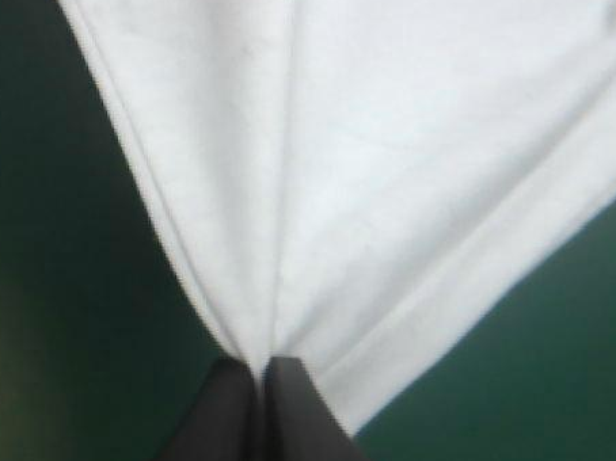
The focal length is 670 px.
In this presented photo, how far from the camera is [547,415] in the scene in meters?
0.281

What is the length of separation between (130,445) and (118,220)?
0.285 feet

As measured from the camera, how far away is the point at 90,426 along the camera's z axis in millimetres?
252

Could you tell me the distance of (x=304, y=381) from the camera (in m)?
0.105

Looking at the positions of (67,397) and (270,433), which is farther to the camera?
(67,397)

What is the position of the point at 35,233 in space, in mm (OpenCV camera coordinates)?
(-103, 1, 248)

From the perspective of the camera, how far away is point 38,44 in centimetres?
24.5

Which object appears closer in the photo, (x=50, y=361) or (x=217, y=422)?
(x=217, y=422)

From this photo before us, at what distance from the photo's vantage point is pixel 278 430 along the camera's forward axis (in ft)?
0.302

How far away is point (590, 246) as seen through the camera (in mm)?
278

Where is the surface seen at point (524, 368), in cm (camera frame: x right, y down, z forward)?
(8.6, 5.5, 27.7)

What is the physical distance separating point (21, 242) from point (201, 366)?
0.084 metres

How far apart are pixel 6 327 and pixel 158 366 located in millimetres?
59

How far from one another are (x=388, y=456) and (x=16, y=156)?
183mm

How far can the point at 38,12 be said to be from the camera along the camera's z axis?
0.245 metres

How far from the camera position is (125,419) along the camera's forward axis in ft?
0.834

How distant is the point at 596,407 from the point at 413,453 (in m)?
0.079

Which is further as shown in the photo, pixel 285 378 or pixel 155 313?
pixel 155 313

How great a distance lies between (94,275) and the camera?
0.251 meters

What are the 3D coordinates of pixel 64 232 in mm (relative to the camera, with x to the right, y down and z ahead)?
(-93, 1, 249)

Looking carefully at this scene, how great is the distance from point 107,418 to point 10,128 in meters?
0.116
